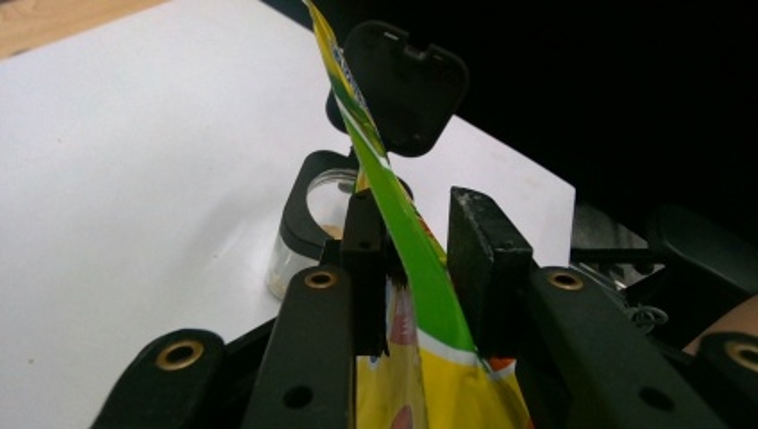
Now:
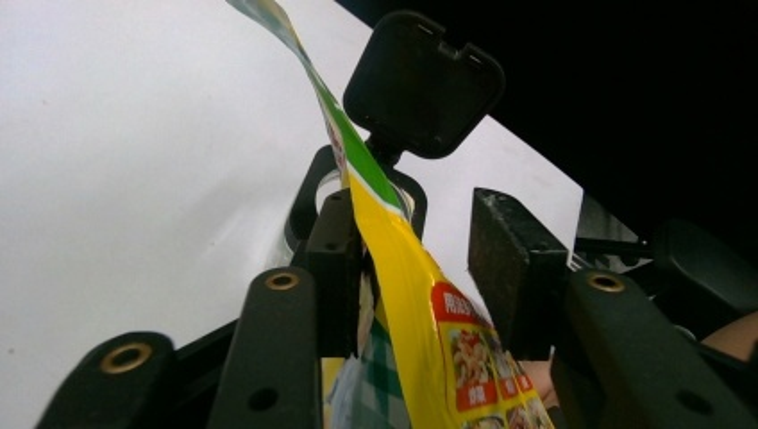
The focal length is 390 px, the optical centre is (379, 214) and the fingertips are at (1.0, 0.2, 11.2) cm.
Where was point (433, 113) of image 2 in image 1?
[408, 112]
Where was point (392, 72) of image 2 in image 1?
[366, 78]
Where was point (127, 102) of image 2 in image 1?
[133, 135]
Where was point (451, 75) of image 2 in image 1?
[418, 75]
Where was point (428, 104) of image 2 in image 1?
[402, 104]
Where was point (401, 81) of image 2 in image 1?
[375, 85]
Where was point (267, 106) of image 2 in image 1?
[259, 130]
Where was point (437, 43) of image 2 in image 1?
[402, 47]
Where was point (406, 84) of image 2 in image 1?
[380, 88]
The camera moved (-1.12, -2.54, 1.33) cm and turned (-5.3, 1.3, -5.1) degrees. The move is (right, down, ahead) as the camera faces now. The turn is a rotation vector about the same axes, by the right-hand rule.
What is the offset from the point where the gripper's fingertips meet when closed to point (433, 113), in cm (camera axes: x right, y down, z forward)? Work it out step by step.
In image 1: (408, 112)
Lens distortion: small
Without the rotation = (408, 112) rotated by (5.3, -1.3, 5.1) degrees = (411, 75)
Shift in y = 75 − 113 = -38 px
Pixels from centre = 75 − 214 = -139 px
Depth = (focal length × move down − pixels from centre × move ahead) ÷ shift = (390 × (-2.54) − (-139) × 1.33) ÷ (-38) = (-990.6 − (-184.87)) ÷ (-38) = -805.73 ÷ (-38) = 21.2 cm
Right of the camera = (x − centre x) × depth ÷ focal length = (433 − 379) × 21.2 ÷ 390 = 2.9 cm
Down from the camera = (y − centre y) × depth ÷ focal length = (113 − 214) × 21.2 ÷ 390 = -5.5 cm
Offset = (right, down, depth) − fingertips = (2.9, -5.5, 21.2) − (1.0, 0.2, 11.2) = (1.9, -5.7, 10.0) cm
Between the fingers? no
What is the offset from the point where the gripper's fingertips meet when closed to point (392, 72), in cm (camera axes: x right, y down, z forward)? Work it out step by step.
In image 1: (366, 78)
Lens distortion: small
Without the rotation = (366, 78) rotated by (5.3, -1.3, 5.1) degrees = (371, 35)
Shift in y = 35 − 72 = -37 px
Pixels from centre = 35 − 214 = -179 px
Depth = (focal length × move down − pixels from centre × move ahead) ÷ shift = (390 × (-2.54) − (-179) × 1.33) ÷ (-37) = (-990.6 − (-238.07)) ÷ (-37) = -752.53 ÷ (-37) = 20.3 cm
Right of the camera = (x − centre x) × depth ÷ focal length = (392 − 379) × 20.3 ÷ 390 = 0.7 cm
Down from the camera = (y − centre y) × depth ÷ focal length = (72 − 214) × 20.3 ÷ 390 = -7.4 cm
Offset = (right, down, depth) − fingertips = (0.7, -7.4, 20.3) − (1.0, 0.2, 11.2) = (-0.3, -7.6, 9.1) cm
Between the fingers? no
